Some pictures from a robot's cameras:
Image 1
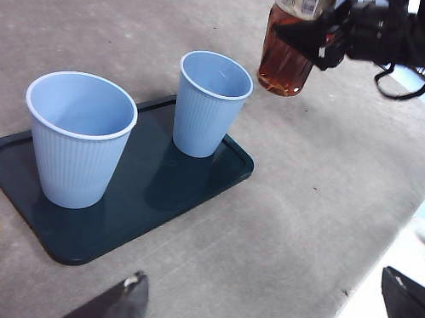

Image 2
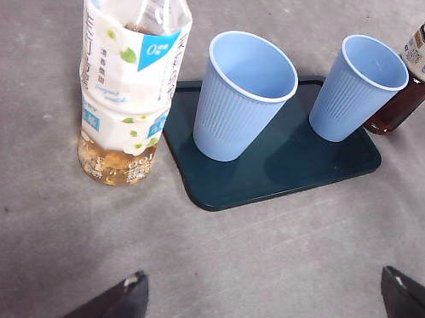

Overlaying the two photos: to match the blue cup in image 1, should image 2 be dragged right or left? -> left
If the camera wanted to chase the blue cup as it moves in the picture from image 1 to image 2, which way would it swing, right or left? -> right
